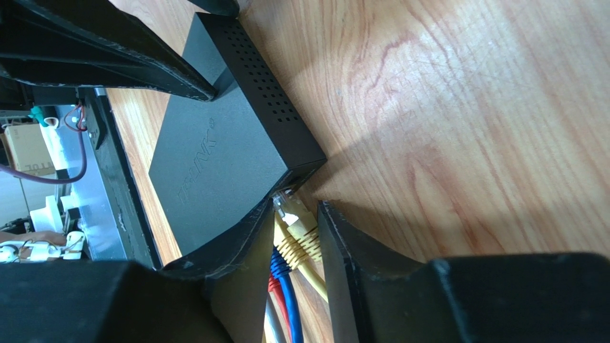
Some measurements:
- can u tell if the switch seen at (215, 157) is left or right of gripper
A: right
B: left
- B: left
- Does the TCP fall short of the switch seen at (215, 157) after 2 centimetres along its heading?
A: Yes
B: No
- A: Yes
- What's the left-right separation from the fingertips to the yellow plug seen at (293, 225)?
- Left by 0.3 centimetres
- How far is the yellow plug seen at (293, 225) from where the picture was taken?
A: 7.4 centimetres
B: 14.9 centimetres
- B: 14.9 centimetres
